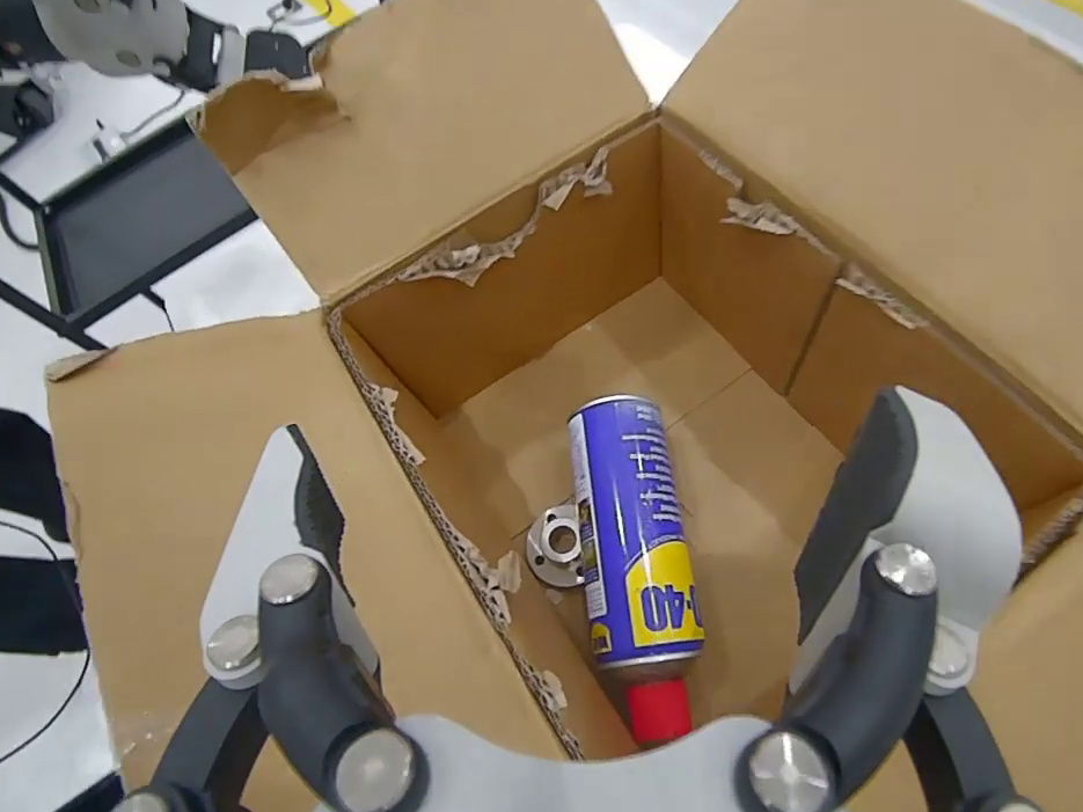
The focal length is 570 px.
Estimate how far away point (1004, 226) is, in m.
0.25
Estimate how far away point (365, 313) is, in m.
0.32
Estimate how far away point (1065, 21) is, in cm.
149.8
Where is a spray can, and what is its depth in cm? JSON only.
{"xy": [634, 548], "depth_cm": 32.1}
